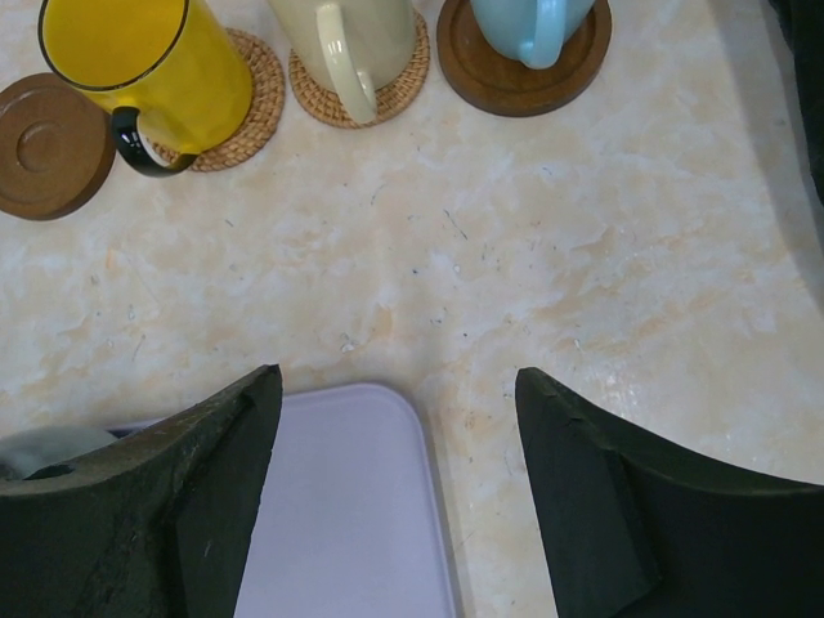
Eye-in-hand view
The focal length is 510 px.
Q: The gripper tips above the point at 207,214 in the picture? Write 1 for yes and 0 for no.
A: 0
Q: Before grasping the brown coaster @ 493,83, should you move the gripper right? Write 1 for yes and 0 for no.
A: 1
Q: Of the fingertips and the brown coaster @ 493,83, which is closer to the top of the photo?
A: the brown coaster @ 493,83
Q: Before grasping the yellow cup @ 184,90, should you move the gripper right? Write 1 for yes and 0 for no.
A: 0
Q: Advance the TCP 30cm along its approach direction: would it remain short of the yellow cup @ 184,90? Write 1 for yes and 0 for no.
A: 0
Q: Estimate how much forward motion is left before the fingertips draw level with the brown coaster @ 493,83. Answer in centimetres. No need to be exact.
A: 23cm
